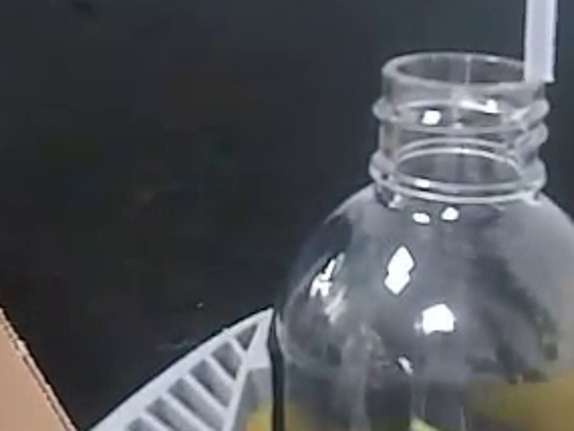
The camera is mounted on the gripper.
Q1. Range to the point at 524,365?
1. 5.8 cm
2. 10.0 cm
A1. 2

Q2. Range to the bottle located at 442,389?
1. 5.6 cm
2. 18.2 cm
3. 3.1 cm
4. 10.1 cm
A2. 4

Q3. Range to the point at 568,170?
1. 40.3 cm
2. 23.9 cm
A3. 1

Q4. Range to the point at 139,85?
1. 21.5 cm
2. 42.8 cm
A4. 2

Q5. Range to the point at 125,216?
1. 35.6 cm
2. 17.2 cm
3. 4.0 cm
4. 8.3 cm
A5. 1

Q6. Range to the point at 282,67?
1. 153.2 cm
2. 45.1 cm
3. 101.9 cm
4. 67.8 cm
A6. 2

